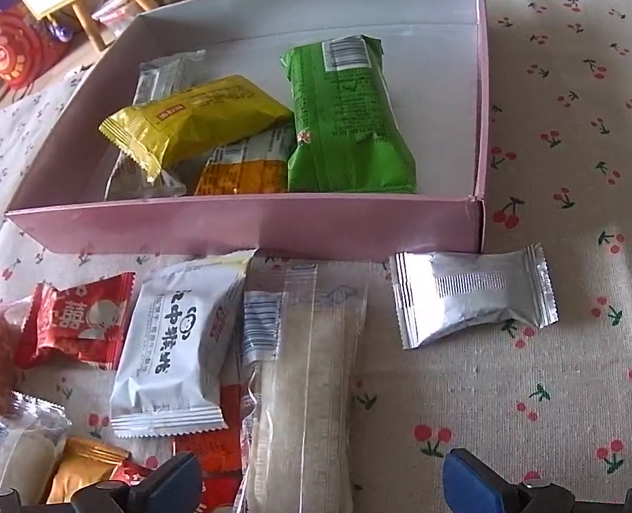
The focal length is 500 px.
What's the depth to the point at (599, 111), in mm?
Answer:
233 millimeters.
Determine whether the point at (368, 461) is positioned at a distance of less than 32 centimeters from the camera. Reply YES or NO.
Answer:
YES.
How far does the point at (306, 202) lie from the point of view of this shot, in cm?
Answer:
19.0 centimeters.
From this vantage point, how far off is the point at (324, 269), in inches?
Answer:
8.7 inches.
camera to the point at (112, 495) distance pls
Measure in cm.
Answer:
8.5 centimeters.
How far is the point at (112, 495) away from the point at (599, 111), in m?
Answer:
0.273 meters.
